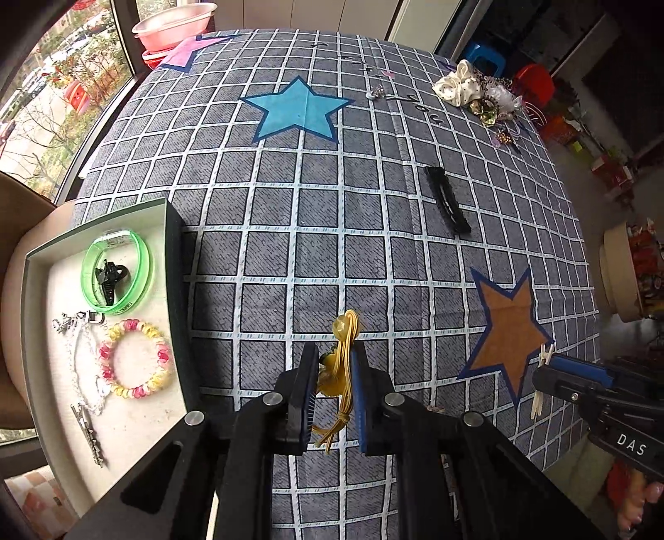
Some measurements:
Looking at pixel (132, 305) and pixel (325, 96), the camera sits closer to pixel (132, 305).
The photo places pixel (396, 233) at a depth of 21.5cm.
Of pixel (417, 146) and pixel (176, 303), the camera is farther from pixel (417, 146).
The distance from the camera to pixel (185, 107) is 21.7cm.
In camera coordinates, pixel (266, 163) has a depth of 21.3cm.
